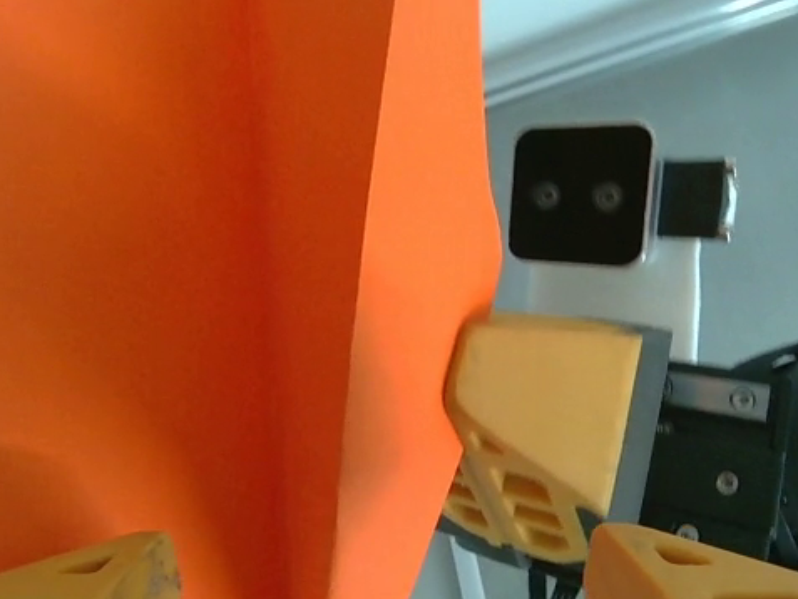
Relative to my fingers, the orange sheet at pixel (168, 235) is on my left.
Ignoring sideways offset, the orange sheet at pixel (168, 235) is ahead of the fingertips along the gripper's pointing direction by 1.4 in.
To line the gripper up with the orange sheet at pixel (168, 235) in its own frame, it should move 1.4 in to the left and 1.4 in up.
